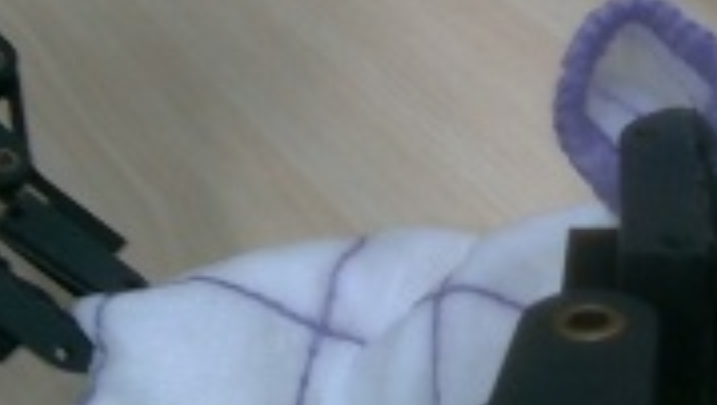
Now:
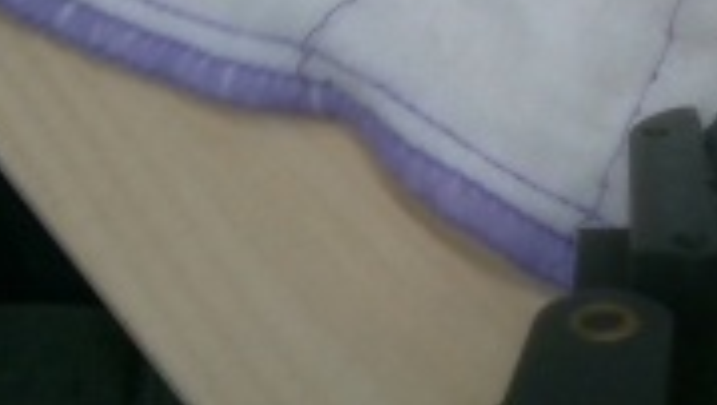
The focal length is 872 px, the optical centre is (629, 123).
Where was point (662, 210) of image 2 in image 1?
on the gripper
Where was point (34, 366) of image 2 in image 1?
out of view
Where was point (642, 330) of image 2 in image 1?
on the gripper
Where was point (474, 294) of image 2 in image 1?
out of view
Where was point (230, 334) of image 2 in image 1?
out of view
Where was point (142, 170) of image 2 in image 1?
out of view
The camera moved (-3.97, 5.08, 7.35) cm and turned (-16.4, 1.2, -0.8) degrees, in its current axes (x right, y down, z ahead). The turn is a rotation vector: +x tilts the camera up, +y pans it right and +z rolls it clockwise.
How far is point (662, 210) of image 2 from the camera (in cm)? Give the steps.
Match in image 1: it moves with the camera, so can't triangulate
Estimated depth: about 8.3 cm
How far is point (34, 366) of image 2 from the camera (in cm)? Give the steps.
Match in image 1: out of view, so can't triangulate
Estimated depth: about 20.9 cm
